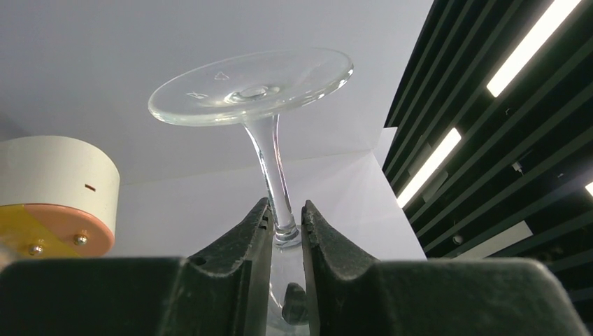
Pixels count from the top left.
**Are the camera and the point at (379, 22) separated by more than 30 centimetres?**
yep

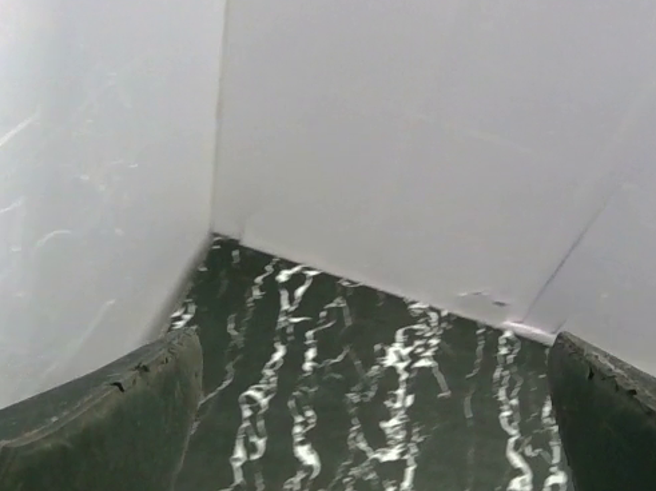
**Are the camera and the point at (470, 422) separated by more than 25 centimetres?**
yep

